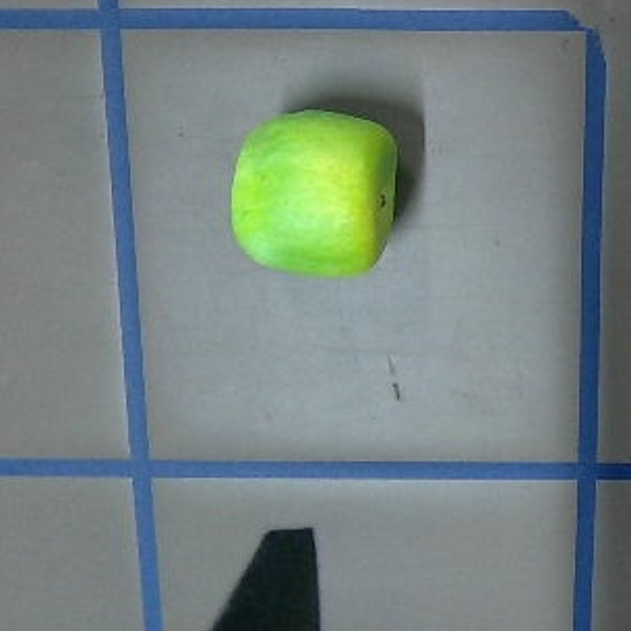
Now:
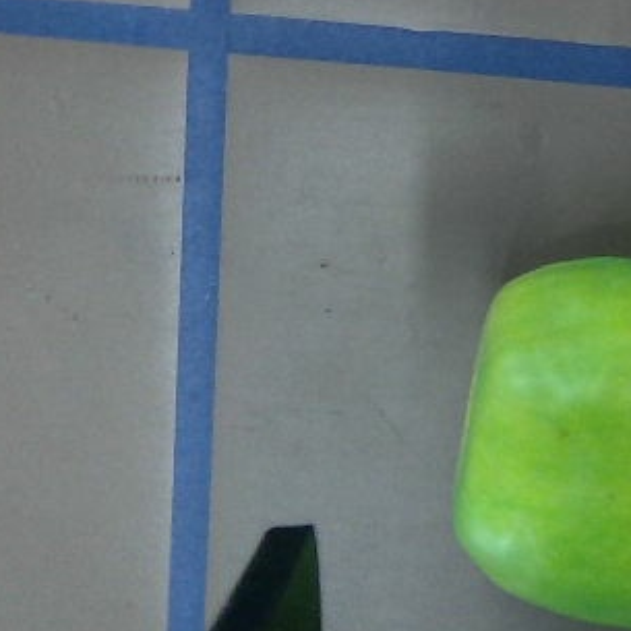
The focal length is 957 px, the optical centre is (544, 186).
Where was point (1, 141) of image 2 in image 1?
[10, 84]
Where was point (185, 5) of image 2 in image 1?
[95, 6]
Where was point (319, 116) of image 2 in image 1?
[169, 57]
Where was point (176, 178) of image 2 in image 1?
[101, 95]
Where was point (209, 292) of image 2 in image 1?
[124, 154]
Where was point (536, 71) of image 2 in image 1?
[275, 23]
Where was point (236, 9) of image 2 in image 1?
[121, 6]
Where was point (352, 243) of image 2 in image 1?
[194, 121]
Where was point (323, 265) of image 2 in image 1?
[180, 134]
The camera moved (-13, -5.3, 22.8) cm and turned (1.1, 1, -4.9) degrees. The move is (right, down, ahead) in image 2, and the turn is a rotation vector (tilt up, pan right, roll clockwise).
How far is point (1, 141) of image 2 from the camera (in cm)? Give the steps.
In image 1: (10, 84)
Lens distortion: small
With the camera's turn undone = (10, 84) rotated by (-1.1, -1, 4.9) degrees = (-1, 55)
Shift in y = 55 - 141 = -86 px
Pixels from centre = 55 - 186 = -131 px
Depth = (focal length * move down - pixels from centre * move ahead) / shift = (957 * (-5.3) - (-131) * 22.8) / (-86) = (-5072.1 - (-2986.8)) / (-86) = -2085.3 / (-86) = 24.2 cm
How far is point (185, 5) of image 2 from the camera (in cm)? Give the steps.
In image 1: (95, 6)
Lens distortion: small
With the camera's turn undone = (95, 6) rotated by (-1.1, -1, 4.9) degrees = (93, -15)
Shift in x = 93 - 185 = -92 px
Pixels from centre = 93 - 544 = -451 px
Depth = (focal length * move right - pixels from centre * move ahead) / shift = (957 * (-13) - (-451) * 22.8) / (-92) = (-12441 - (-10282.8)) / (-92) = -2158.2 / (-92) = 23.5 cm
